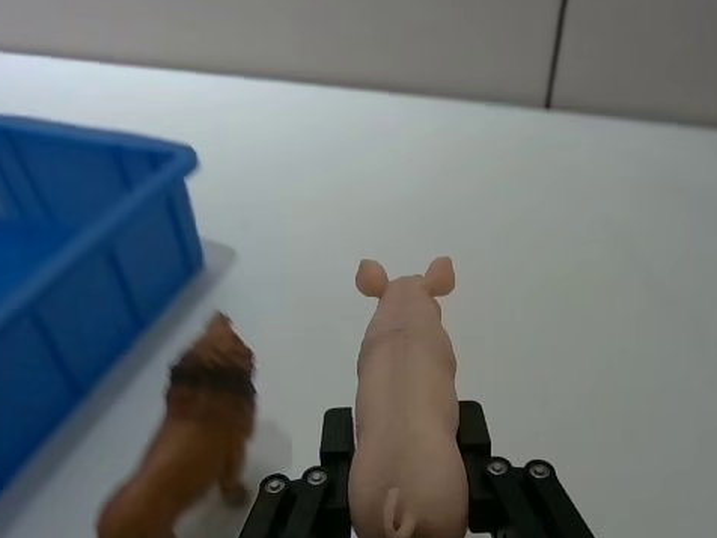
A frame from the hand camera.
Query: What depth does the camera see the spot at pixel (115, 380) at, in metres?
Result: It's about 0.293 m away.
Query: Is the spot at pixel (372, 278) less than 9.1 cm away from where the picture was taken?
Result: No
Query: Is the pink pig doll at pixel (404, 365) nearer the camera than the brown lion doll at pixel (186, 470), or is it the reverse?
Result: The pink pig doll is nearer.
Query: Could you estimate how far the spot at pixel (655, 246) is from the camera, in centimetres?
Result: 35.3 cm, roughly.
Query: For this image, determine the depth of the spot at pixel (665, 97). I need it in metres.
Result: It's 0.472 m away.
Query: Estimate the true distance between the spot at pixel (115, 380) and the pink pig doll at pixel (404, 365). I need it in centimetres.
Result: About 19.2 cm.
